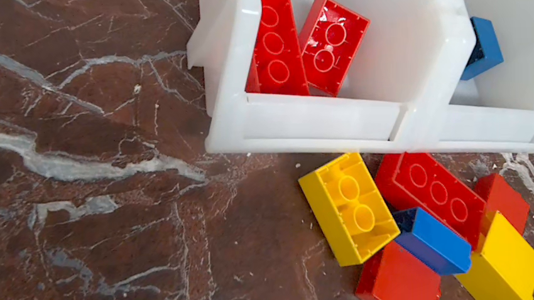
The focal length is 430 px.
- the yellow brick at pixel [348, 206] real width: 0.04 meters.
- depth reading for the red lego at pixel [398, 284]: 0.22 meters.
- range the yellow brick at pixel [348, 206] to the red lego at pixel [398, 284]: 0.05 meters.
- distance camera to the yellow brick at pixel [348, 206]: 0.23 meters.
